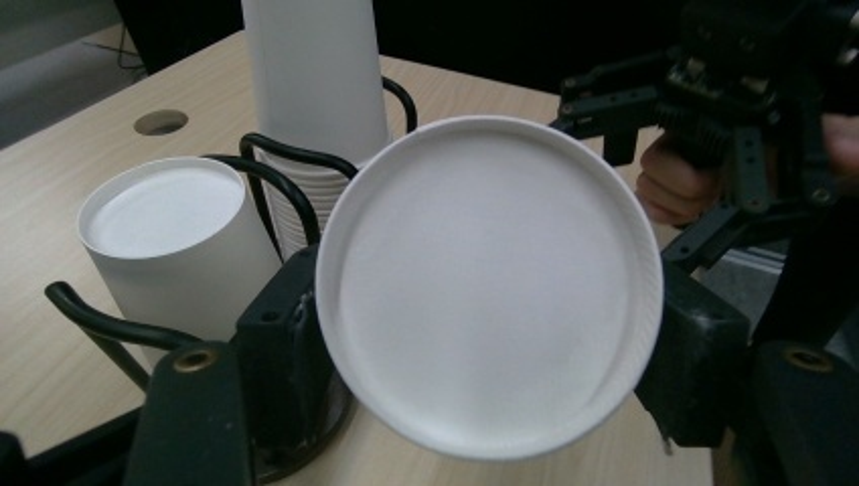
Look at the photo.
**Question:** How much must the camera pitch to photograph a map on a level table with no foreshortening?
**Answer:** 44°

